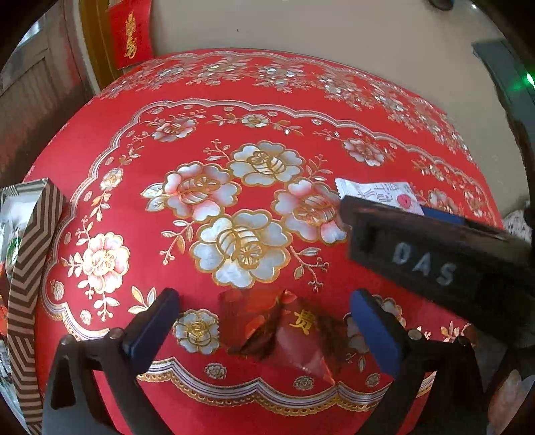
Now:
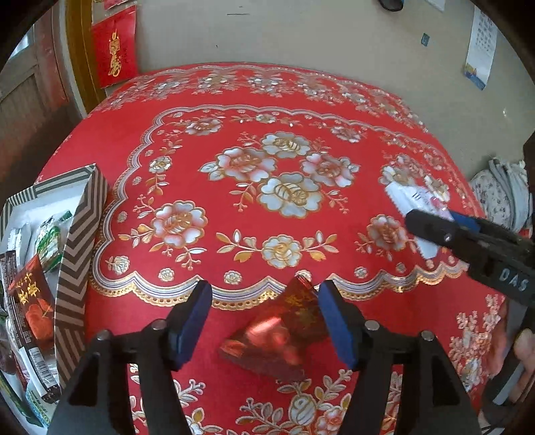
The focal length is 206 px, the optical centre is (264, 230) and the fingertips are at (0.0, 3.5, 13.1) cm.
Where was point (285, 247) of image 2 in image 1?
[204, 329]
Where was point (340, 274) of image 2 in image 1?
[270, 381]
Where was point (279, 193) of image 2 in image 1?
[223, 244]
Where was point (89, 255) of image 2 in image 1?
[39, 272]
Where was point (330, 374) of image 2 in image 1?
out of view
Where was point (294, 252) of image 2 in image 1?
[213, 337]
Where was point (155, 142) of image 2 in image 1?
[120, 146]
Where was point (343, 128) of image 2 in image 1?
[363, 143]
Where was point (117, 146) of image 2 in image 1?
[91, 147]
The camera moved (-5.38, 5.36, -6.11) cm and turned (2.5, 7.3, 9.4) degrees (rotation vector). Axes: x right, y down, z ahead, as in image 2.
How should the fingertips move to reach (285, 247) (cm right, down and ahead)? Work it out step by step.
Same point in image 1: (204, 329)
Lens distortion: too large to triangulate
Depth by eye ≈ 15.8 cm
Right of the camera = (x - centre x) * depth / focal length = (285 - 264) * 15.8 / 206 = 1.6 cm
Down from the camera = (y - centre y) * depth / focal length = (247 - 230) * 15.8 / 206 = 1.3 cm
Offset = (right, down, depth) - fingertips = (1.6, 1.3, 15.8) - (0.0, 3.5, 13.1) = (1.6, -2.2, 2.7) cm
Would closing now pinch that exact spot? no
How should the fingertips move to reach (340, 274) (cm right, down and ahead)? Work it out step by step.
Same point in image 1: (270, 381)
Lens distortion: too large to triangulate
Depth by eye ≈ 15.1 cm
Right of the camera ≈ 6.0 cm
Down from the camera ≈ 3.5 cm
Offset = (right, down, depth) - fingertips = (6.0, 3.5, 15.1) - (0.0, 3.5, 13.1) = (6.0, 0.0, 2.0) cm
Would closing now pinch that exact spot? no
